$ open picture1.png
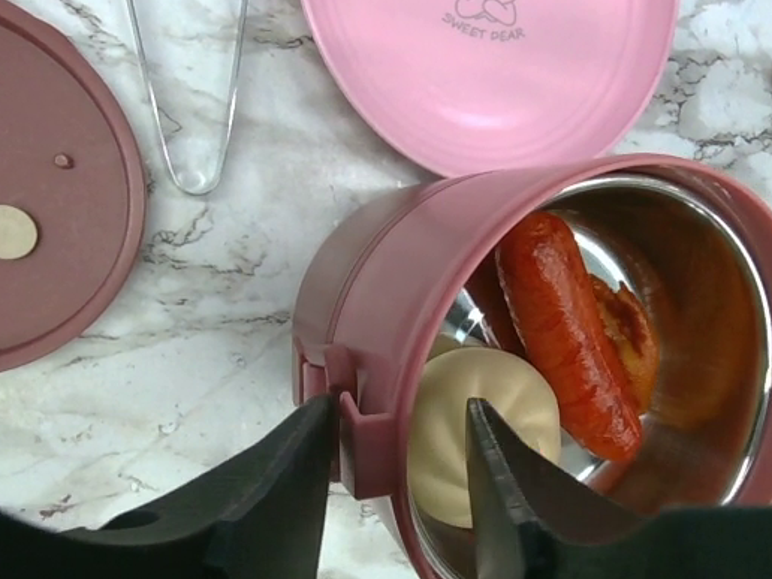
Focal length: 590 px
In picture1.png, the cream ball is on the right.
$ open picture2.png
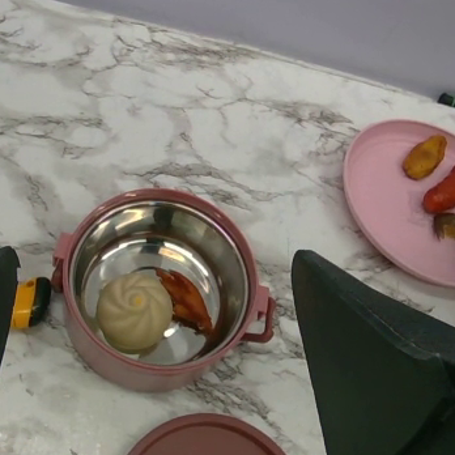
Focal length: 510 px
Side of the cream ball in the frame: left.
